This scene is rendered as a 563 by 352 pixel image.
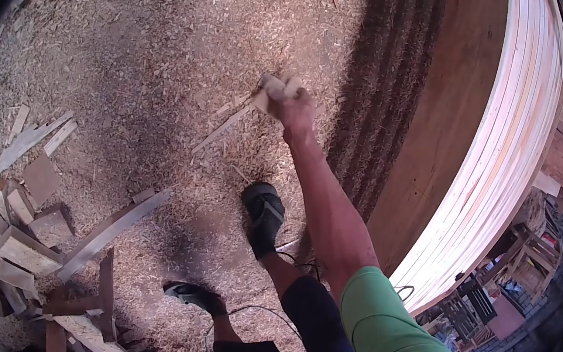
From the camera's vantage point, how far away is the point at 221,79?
0.453m

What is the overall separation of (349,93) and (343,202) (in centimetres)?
38.9

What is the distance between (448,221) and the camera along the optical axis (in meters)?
0.482

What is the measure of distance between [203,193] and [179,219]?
11.0 centimetres

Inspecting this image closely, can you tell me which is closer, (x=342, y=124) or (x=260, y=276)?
(x=342, y=124)

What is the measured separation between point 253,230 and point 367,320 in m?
0.525

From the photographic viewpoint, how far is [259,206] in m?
0.678

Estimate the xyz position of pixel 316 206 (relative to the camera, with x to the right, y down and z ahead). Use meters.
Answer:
(0.057, 0.051, 0.368)

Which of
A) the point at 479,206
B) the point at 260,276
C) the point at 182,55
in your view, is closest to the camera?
the point at 182,55

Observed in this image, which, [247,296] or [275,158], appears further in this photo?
[247,296]

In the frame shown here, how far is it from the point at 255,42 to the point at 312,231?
0.418 meters

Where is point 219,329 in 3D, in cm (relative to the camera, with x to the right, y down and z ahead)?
(-24.4, 56.0, 67.6)

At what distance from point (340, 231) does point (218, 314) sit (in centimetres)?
71.6

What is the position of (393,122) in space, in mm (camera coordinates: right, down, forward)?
(382, -194, 703)

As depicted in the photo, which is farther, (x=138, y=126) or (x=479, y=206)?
(x=479, y=206)

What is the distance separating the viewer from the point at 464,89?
278mm

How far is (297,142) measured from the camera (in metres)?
0.399

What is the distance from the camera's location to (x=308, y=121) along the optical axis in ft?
1.334

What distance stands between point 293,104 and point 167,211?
440 millimetres

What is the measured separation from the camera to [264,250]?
695 mm

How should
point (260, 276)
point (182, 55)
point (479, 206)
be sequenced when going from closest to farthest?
point (182, 55), point (479, 206), point (260, 276)

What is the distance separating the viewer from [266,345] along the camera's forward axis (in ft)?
1.907

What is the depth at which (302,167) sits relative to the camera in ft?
1.304
